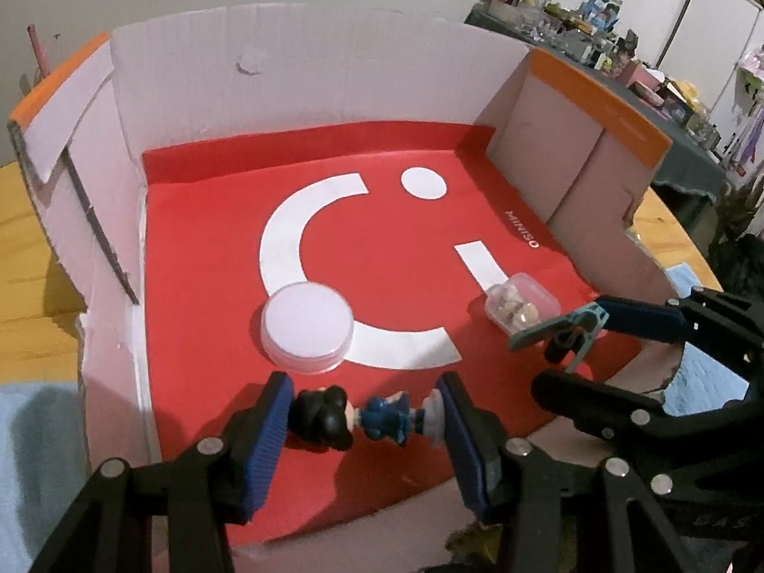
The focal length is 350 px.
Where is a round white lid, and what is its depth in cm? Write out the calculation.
Pixel: (307, 327)
Edge pixels: (259, 321), (352, 335)
Apparent span = sqrt((352 - 259)**2 + (335 - 321)**2) = 94 px
True span ~ 3.8 cm
Distance = focal length * true span / apparent span = 350 * 3.8 / 94 = 14.1 cm
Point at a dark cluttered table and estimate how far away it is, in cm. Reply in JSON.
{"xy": [620, 61], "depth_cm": 79.9}
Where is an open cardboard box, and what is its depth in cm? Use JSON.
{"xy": [306, 67], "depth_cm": 16.5}
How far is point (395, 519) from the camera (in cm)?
10.4
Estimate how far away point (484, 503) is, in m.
0.065
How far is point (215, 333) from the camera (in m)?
0.142
